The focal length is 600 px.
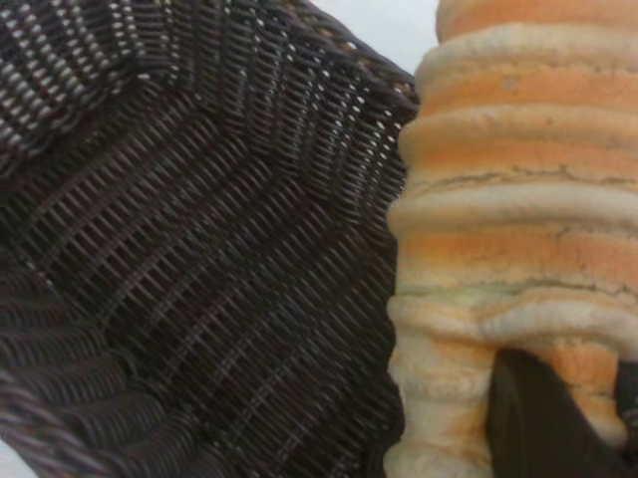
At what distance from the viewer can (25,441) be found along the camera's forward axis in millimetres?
190

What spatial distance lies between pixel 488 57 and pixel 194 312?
0.711 feet

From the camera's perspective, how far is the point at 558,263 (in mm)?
113

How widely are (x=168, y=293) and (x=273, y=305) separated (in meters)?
0.053

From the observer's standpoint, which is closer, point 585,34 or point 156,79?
point 585,34

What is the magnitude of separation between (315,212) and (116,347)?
0.400 feet

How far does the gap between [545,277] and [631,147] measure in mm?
29

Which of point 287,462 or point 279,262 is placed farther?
point 279,262

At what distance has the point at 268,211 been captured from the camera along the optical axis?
1.075 ft

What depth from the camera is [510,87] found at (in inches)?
4.66

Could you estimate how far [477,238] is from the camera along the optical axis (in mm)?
118

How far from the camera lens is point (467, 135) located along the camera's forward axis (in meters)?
0.120

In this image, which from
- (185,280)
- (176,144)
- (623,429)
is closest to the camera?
(623,429)

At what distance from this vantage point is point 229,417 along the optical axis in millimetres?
283

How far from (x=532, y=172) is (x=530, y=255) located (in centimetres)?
1.6

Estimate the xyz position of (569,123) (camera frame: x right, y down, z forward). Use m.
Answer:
(0.048, -0.023, 0.114)

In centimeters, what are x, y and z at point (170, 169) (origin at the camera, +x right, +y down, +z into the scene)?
(-7.8, -4.1, 33.2)

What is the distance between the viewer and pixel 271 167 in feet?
1.106

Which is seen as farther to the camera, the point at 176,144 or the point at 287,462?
the point at 176,144

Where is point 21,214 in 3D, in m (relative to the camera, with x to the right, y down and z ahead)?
(-0.150, -0.015, 0.313)

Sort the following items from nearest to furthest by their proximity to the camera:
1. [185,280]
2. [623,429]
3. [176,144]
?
[623,429] < [185,280] < [176,144]

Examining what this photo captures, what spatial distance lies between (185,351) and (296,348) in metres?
0.054

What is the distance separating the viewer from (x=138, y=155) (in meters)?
0.334
